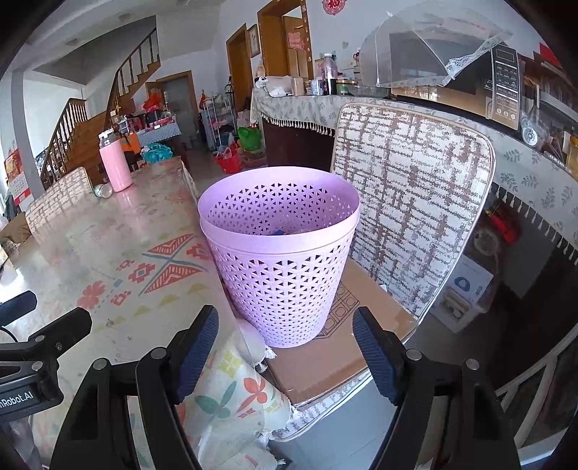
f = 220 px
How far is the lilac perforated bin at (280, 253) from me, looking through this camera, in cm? Approximately 21.0cm.
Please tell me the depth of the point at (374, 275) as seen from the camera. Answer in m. Approximately 0.562m.
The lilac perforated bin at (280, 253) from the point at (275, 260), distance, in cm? Approximately 1.1cm.
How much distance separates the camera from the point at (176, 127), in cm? Approximately 237.7cm.
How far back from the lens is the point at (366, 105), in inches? Approximately 17.0in.
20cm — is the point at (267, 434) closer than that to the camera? No.
